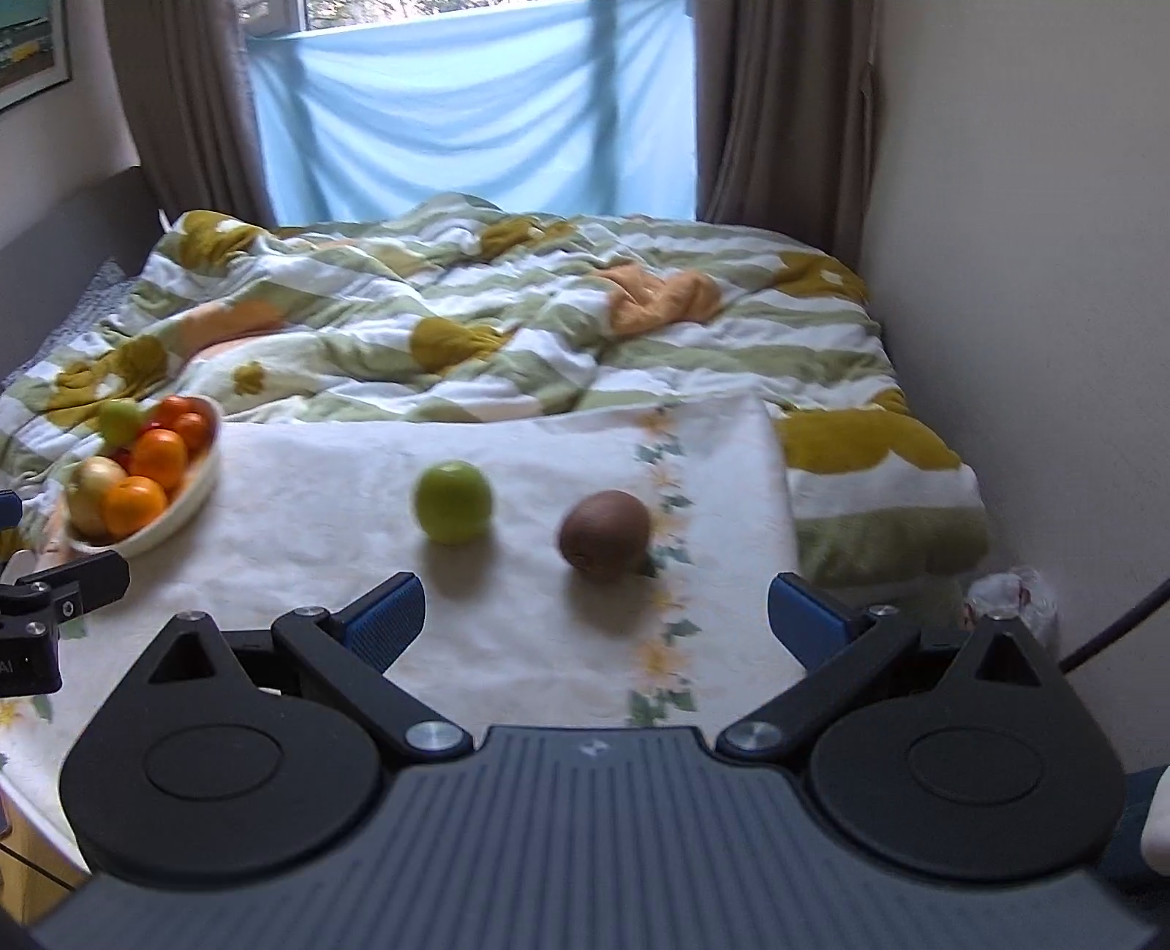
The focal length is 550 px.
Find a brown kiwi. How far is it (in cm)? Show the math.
Pixel: (605, 536)
Endpoints: (556, 537), (651, 537)
Span in pixels = 651 - 556 = 95 px
Physical span ≈ 5.4 cm
Distance from the camera = focal length · physical span / span in pixels = 550 · 5.4 / 95 = 31.3 cm
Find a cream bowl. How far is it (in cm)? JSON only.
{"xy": [192, 505], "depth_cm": 34.1}
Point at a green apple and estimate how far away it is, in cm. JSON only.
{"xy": [452, 501], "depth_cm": 31.7}
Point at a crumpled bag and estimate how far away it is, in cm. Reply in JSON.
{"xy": [1013, 596], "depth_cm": 52.8}
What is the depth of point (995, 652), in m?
0.069
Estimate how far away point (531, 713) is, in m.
0.258
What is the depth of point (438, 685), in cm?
26.8
